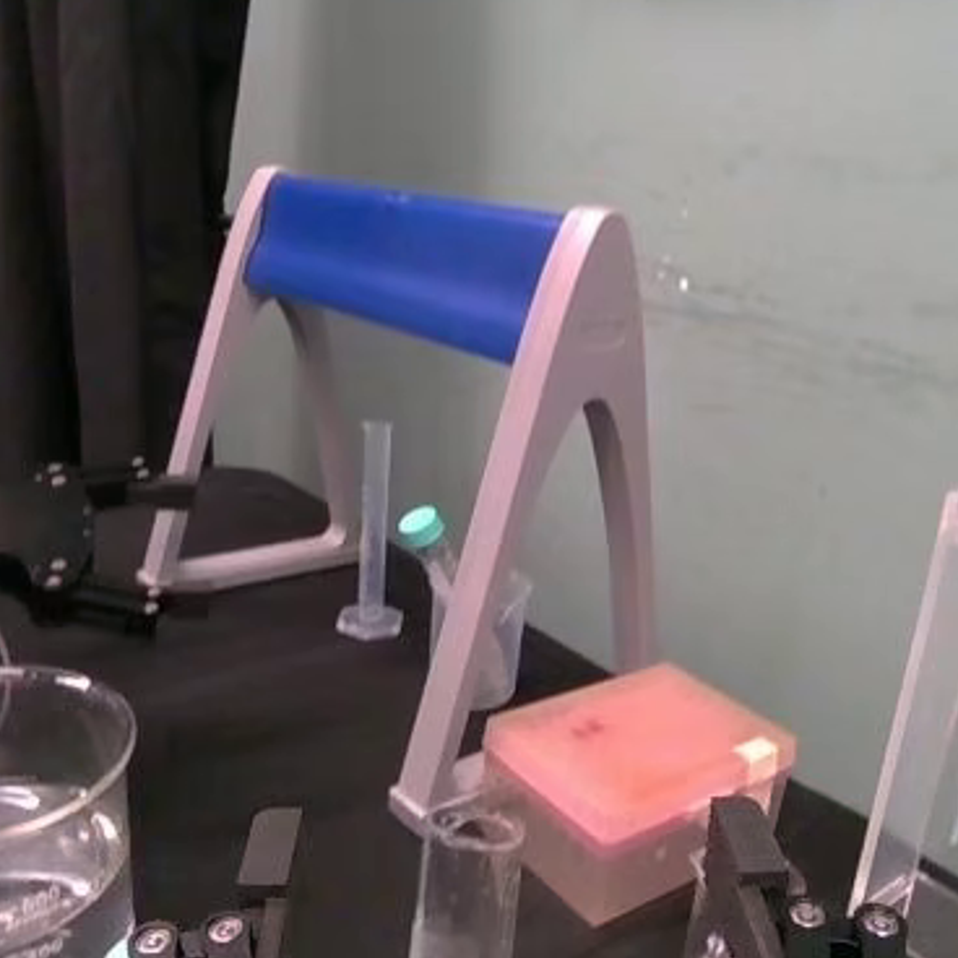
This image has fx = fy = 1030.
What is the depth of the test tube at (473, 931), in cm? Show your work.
Physical span ≈ 1.9 cm
Endpoints: (411, 925), (515, 935)
Span in pixels = sqrt((515 - 411)^2 + (935 - 925)^2) = 104 px
Distance from the camera = focal length * physical span / span in pixels = 1030 * 1.9 / 104 = 18.8 cm
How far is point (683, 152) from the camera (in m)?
0.850
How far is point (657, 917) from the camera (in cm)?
42.1
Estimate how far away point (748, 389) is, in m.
0.828
